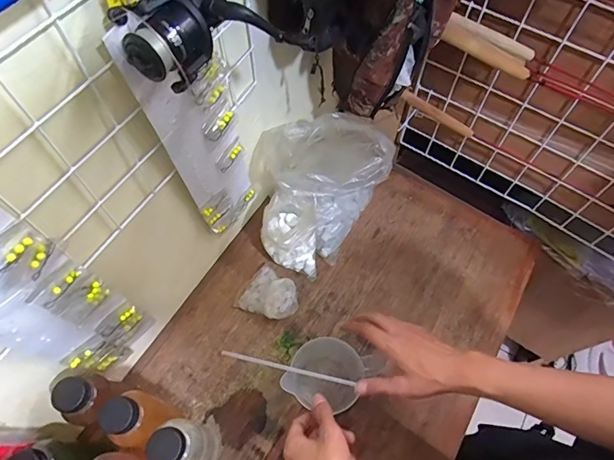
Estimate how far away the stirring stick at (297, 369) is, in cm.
60.4
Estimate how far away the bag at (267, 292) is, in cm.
74.5
